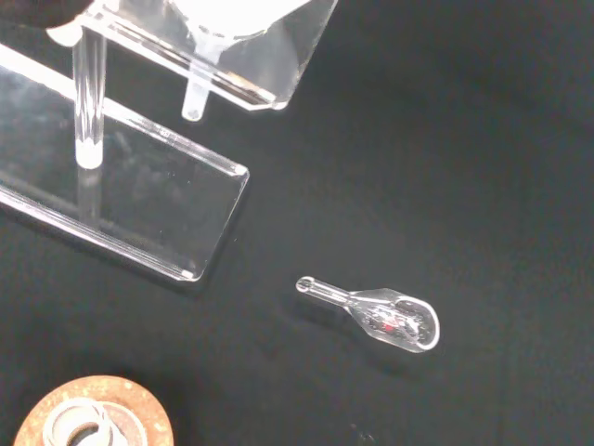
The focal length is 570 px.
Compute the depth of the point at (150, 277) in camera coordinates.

Roughly 367 mm.

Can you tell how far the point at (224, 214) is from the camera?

Estimated at 400 mm.

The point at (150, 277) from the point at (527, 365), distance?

285 mm

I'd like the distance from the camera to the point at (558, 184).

About 521 mm from the camera.

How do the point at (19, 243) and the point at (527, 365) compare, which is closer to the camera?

Going with the point at (19, 243).

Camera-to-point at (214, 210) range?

399 mm or so.

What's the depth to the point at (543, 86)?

Somewhere near 570 mm.

